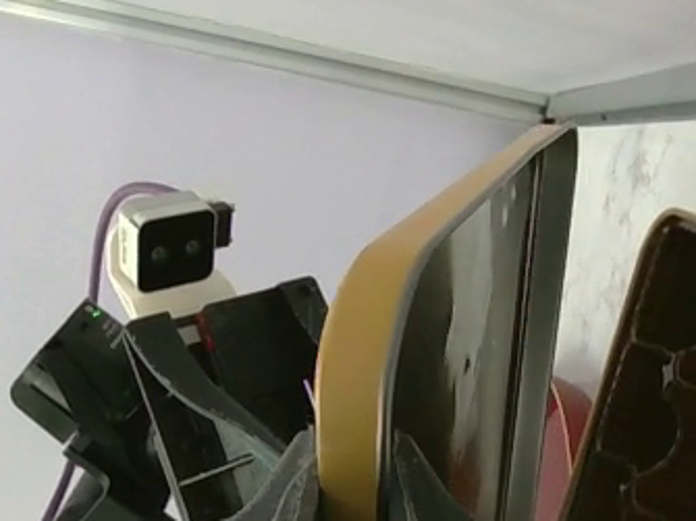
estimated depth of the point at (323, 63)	81 cm
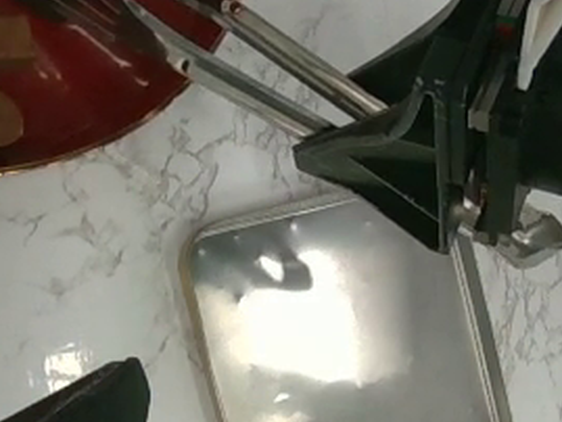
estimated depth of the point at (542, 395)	52 cm
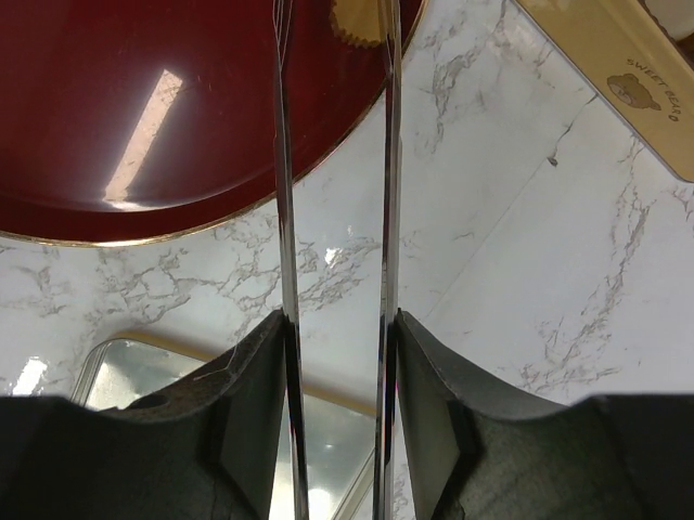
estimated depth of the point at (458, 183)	23 cm
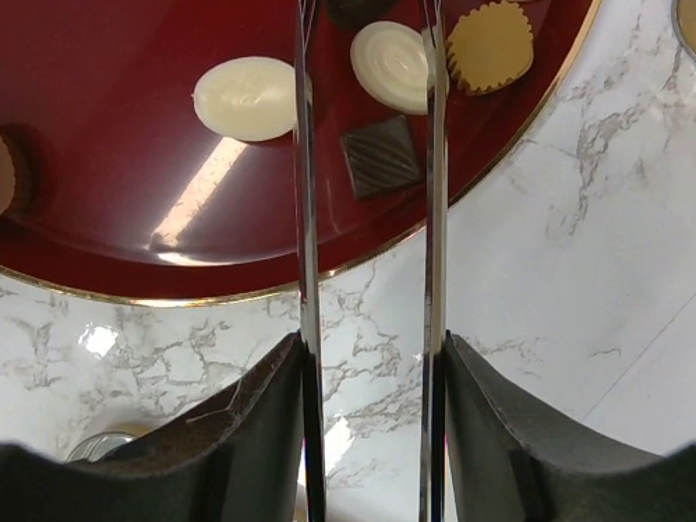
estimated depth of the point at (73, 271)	20 cm
